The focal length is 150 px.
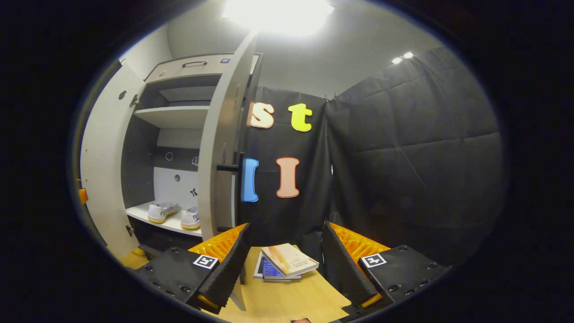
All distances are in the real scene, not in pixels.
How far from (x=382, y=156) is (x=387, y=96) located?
36.5 centimetres

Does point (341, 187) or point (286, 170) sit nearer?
point (341, 187)

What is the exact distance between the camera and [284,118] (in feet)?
3.456

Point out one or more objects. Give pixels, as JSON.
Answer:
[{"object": "wooden floor", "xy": [287, 300]}]

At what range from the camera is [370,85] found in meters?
0.634

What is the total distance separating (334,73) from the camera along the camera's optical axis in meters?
1.206

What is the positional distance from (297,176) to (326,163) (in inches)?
9.38

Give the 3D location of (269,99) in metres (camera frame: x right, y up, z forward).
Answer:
(-0.152, 0.592, 1.035)

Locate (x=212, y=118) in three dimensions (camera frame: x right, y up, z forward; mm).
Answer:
(-85, 59, 136)

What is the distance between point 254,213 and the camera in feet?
3.051

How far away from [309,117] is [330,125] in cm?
18.7

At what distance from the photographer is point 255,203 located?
3.081ft

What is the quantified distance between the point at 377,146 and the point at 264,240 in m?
1.014

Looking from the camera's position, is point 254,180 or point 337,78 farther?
point 337,78

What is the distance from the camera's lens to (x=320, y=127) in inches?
43.50

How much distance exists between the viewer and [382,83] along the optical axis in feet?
1.796

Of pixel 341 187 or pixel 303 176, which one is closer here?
pixel 341 187

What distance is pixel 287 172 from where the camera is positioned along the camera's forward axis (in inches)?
39.81
